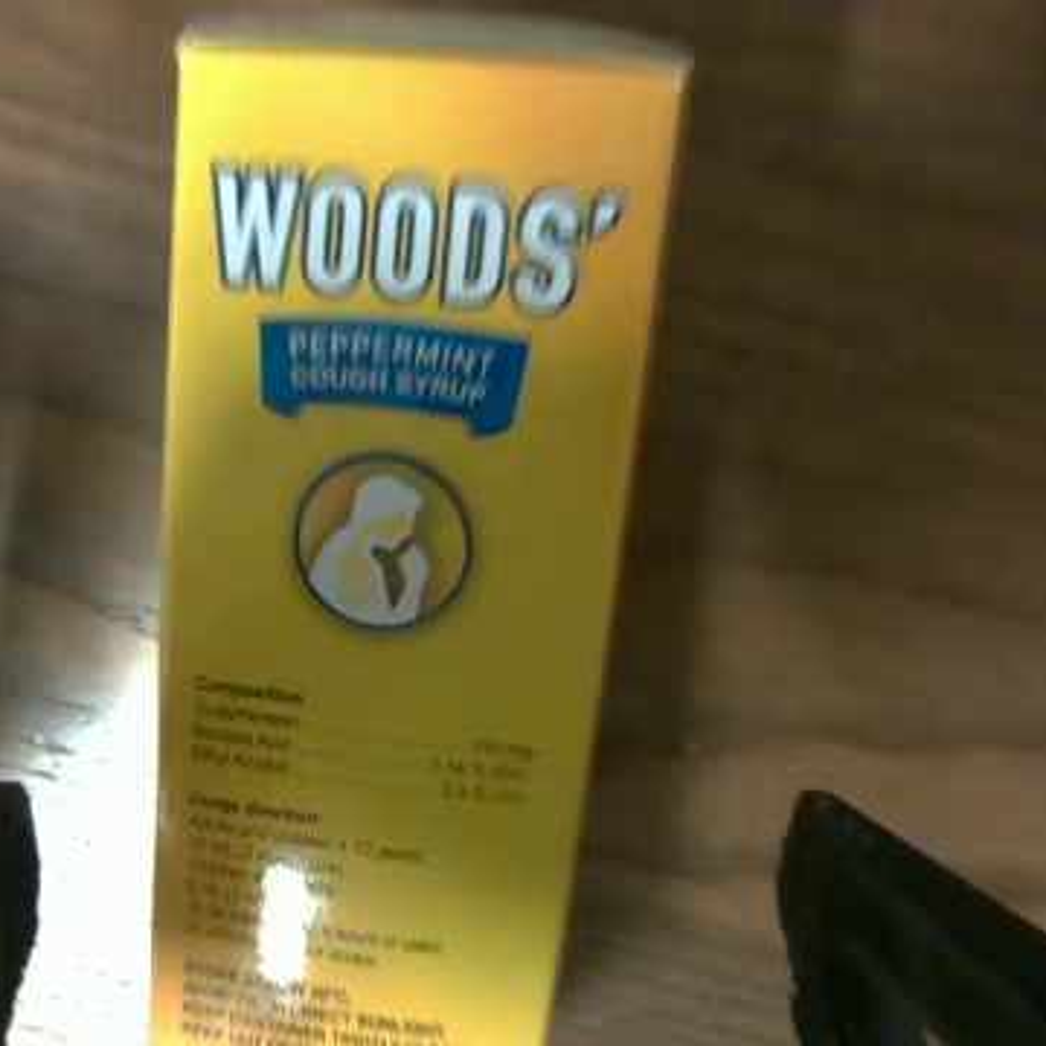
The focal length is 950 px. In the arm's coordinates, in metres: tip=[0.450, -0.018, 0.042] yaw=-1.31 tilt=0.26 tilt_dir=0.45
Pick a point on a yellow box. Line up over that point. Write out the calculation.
Yellow box: pixel (411, 358)
Where the gripper would land: (405, 865)
Error right in the picture ≈ 0.001 m
Error up in the picture ≈ 0.050 m
Picture right, in the arm's axes = (cos(yaw), sin(yaw)) = (cos(-1.31), sin(-1.31)) = (0.258, -0.966)
Picture up, in the arm's axes = (-sin(yaw), cos(yaw)) = (0.966, 0.258)
Move = error right × picture right + error up × picture up = 0.001 × (0.258, -0.966) + 0.050 × (0.966, 0.258) = (0.049, 0.012) m
New position = tip + move = (0.450, -0.018) + (0.049, 0.012) = (0.499, -0.006) m
Distance to move = √(0.049² + 0.012²) = 0.050 m
Already lined up (within 0.02 m)? 0.050 ≥ 0.02, so no
